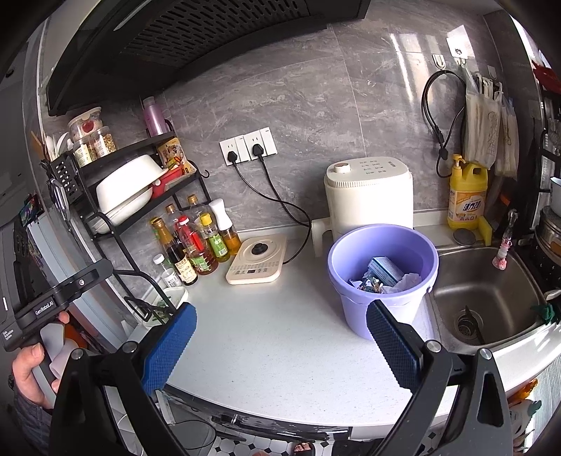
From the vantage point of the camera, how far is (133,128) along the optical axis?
0.56 m

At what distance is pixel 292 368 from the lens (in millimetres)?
362

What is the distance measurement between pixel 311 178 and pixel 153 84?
63.1 cm

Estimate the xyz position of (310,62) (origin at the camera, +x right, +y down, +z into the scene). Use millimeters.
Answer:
(82, -480, 430)

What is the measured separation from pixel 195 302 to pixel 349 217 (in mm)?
494

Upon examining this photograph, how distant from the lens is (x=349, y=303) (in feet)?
1.06

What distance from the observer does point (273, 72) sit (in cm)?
46.7

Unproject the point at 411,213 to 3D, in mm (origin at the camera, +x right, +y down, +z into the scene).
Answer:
(286, -60, 406)

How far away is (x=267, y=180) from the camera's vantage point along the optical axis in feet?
2.19

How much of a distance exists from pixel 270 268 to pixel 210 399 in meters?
0.38

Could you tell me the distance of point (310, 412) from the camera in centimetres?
27.6

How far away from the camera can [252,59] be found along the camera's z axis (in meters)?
0.45

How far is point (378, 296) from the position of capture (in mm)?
260

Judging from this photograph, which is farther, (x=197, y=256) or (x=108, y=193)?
(x=197, y=256)

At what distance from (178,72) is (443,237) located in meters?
0.97

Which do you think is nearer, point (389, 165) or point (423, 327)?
point (423, 327)

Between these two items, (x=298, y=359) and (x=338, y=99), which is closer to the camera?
(x=298, y=359)

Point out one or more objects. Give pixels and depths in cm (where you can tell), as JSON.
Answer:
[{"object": "desk", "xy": [281, 344], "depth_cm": 41.8}, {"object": "bucket", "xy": [382, 277], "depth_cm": 36.0}, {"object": "cooker", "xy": [368, 196], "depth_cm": 38.7}, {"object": "sink", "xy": [487, 305]}]
